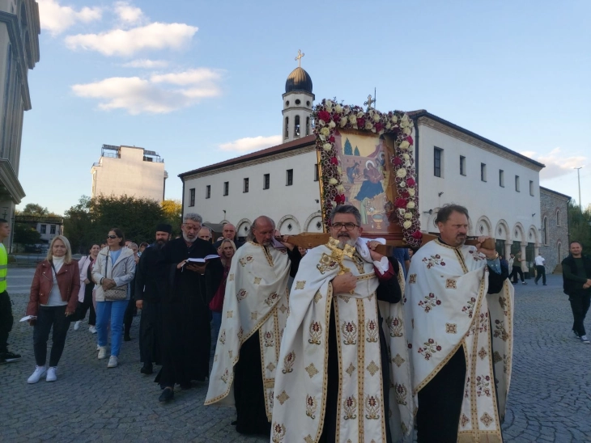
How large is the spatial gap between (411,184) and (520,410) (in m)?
2.62

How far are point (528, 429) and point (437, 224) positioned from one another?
7.27 feet

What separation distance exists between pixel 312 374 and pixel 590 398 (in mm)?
3903

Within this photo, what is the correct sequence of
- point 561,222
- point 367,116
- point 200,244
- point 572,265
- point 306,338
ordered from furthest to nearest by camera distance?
point 561,222 > point 572,265 > point 200,244 > point 367,116 > point 306,338

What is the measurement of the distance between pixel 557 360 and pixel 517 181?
31.4 meters

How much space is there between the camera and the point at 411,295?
11.8ft

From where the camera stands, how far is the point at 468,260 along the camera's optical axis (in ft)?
11.6

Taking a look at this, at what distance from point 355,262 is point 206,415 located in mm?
2455

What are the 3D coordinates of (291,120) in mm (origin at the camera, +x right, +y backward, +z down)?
(-359, -44812, -9936)

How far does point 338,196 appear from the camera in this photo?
433cm

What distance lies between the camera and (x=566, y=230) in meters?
44.1

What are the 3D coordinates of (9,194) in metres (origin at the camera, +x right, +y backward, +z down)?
(-19.29, -30.64, -1.83)

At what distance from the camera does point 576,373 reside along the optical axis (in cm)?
632

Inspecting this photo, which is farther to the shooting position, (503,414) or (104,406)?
(104,406)

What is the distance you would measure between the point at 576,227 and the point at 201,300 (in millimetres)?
56668

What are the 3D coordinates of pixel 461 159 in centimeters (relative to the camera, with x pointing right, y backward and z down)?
(1079, -2947, -402)

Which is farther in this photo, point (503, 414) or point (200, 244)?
point (200, 244)

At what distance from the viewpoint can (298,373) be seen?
3.39 metres

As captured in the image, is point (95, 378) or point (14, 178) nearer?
point (95, 378)

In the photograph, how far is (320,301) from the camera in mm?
3264

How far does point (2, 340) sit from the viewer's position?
6949mm

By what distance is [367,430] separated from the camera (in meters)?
3.17

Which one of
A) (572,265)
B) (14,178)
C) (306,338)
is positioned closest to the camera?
(306,338)
